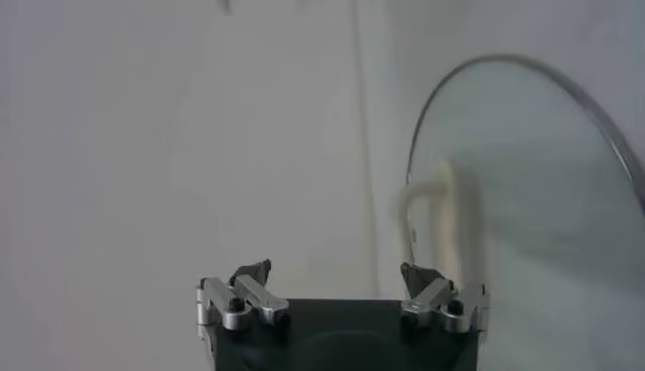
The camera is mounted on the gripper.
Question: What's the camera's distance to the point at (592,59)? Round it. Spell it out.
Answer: Fifteen centimetres.

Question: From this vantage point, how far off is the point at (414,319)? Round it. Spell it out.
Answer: Fifteen centimetres.

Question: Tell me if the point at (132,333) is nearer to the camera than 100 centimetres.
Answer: Yep.

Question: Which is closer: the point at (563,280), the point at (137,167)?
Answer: The point at (563,280).

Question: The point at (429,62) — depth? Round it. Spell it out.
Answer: Thirty-one centimetres.

